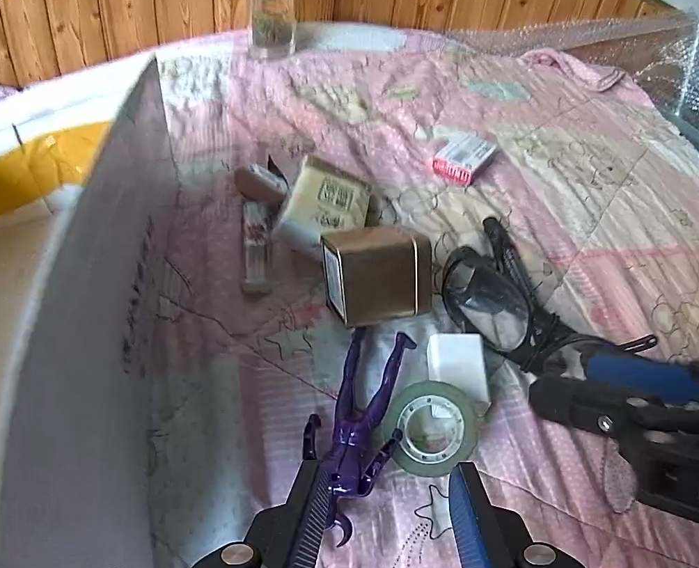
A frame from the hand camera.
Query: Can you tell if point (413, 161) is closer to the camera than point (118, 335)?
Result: no
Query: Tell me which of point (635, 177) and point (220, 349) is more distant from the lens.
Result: point (635, 177)
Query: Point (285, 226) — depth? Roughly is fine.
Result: 26 cm
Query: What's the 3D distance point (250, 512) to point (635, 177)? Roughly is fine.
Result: 52 cm
